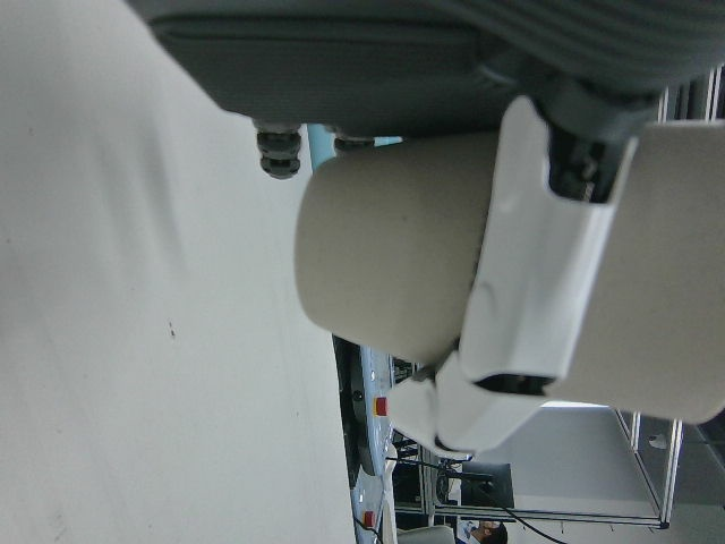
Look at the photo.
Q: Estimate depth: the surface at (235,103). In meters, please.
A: Roughly 0.092 m.
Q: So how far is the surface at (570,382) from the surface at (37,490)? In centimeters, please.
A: 21.5 cm
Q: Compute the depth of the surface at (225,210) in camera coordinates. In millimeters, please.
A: That's 379 mm.
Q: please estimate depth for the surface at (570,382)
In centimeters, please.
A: 9.7 cm, roughly.
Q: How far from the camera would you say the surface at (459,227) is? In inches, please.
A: The depth is 4.0 in.
